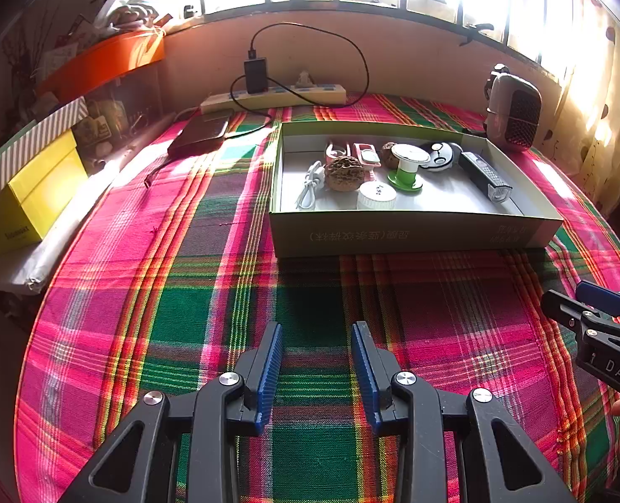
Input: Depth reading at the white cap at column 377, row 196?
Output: 16.9 cm from the camera.
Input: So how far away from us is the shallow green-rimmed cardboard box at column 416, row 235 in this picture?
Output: Somewhere near 14.7 cm.
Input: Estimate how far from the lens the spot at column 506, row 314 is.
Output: About 12.5 cm.
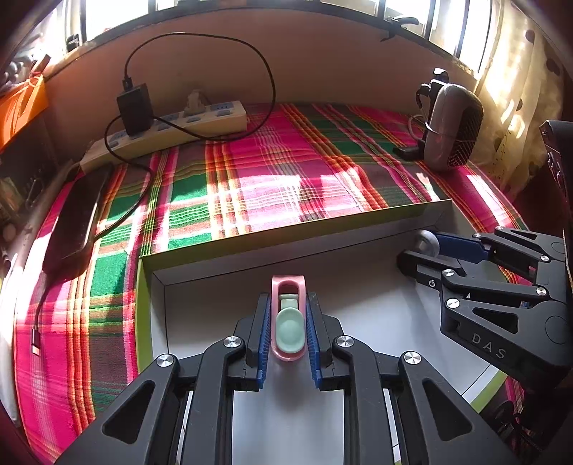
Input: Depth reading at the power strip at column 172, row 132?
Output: 22.8 cm from the camera.
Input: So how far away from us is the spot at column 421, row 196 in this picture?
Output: Somewhere near 20.9 cm.
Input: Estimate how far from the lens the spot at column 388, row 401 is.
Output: About 9.6 cm.
